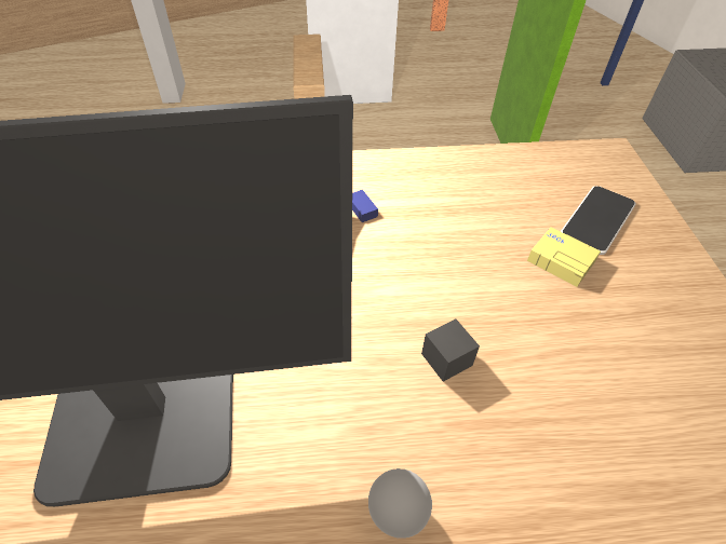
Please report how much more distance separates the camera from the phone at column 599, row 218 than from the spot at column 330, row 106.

The phone at column 599, row 218 is farther by 54.1 centimetres.

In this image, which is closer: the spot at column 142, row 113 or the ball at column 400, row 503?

The closer one is the spot at column 142, row 113.

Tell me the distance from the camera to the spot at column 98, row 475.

That's 57.2 centimetres.

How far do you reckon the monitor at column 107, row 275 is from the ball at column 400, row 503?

It's about 34.8 centimetres.

